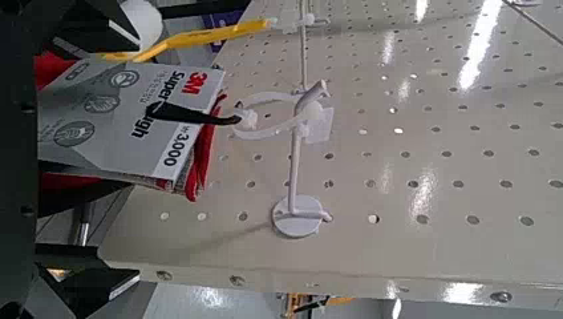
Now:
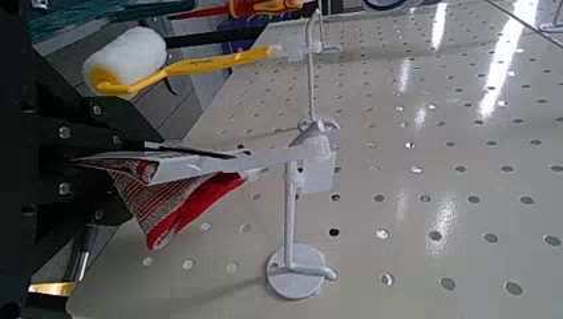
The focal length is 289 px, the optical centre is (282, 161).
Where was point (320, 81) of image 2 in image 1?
[310, 53]
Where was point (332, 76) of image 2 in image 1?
[322, 48]
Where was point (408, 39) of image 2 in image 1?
[392, 11]
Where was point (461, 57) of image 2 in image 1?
[441, 30]
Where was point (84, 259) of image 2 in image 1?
[85, 229]
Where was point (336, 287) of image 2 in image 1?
[331, 227]
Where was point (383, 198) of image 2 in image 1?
[370, 155]
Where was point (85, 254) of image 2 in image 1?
[86, 225]
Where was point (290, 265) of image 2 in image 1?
[292, 211]
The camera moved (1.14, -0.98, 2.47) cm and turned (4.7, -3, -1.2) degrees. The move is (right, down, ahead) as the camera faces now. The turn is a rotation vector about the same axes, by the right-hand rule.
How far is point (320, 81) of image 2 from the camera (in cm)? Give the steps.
In image 1: (310, 53)
Lens distortion: small
Without the rotation = (310, 53) rotated by (-4.7, 3, 1.2) degrees = (326, 79)
Parallax in x = 326 - 320 = 6 px, too small to triangulate
Depth by eye: about 34.4 cm
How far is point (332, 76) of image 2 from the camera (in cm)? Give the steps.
In image 1: (322, 48)
Lens distortion: small
Without the rotation = (322, 48) rotated by (-4.7, 3, 1.2) degrees = (338, 75)
Parallax in x = 338 - 332 = 6 px, too small to triangulate
Depth by eye: about 35.1 cm
